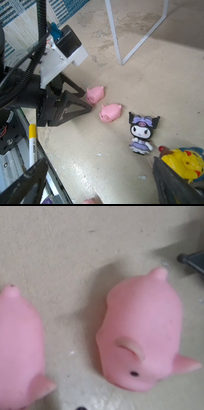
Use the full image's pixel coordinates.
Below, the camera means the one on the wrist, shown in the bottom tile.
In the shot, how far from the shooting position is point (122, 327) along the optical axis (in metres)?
0.106

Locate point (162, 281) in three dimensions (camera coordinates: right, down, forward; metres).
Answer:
(0.023, -0.011, 0.114)

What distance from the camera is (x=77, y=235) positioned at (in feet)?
0.406

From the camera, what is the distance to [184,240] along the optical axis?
15.2cm

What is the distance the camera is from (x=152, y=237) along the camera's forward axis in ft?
0.471

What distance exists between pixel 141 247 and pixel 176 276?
0.078ft

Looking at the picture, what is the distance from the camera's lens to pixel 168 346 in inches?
4.33

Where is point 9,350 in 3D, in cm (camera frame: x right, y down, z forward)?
(-3.2, 1.5, 8.1)

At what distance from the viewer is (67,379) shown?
11.6cm

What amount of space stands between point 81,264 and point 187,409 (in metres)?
0.084

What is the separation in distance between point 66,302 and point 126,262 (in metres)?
0.039

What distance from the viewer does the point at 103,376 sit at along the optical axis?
124mm

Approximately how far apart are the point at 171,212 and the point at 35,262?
3.24 inches

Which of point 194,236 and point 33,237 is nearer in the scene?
point 33,237

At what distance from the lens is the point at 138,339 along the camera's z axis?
10.5 cm

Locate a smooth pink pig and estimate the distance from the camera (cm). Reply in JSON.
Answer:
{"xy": [4, 349], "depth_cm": 8.0}

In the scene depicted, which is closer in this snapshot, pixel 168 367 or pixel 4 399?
pixel 4 399

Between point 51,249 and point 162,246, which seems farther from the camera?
point 162,246
